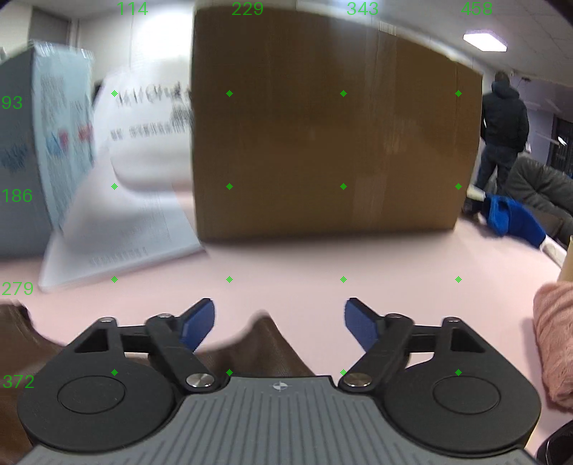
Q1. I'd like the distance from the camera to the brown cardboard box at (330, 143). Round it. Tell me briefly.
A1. Its depth is about 31 centimeters.

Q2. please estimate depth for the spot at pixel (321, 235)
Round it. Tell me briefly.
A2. Looks like 37 centimeters.

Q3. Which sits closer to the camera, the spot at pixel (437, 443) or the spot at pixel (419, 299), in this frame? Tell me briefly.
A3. The spot at pixel (437, 443) is closest.

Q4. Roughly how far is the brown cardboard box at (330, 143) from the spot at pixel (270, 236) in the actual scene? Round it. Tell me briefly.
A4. That's roughly 14 centimeters.

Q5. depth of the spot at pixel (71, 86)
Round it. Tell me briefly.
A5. Looks like 26 centimeters.

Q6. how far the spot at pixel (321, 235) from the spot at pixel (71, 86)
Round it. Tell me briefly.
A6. Close to 45 centimeters.

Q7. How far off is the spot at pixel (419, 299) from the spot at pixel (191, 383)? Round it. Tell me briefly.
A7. It comes to 27 centimeters.

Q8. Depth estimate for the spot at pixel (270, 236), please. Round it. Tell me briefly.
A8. I'd say 36 centimeters.

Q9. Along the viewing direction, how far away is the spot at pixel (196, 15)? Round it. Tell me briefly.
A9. It's about 21 centimeters away.

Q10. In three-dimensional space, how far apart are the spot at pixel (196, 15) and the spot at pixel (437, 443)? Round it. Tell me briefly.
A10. Looks like 35 centimeters.

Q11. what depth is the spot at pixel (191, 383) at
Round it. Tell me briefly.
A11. 6 centimeters.

